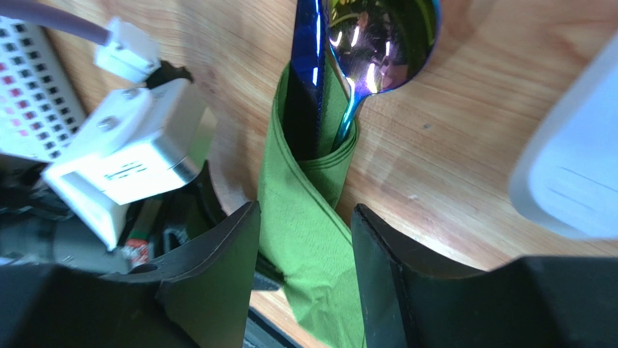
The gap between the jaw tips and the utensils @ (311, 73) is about 0.06 metres.
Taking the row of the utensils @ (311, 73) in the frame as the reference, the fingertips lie below it.
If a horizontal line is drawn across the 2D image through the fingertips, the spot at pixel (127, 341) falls below it.
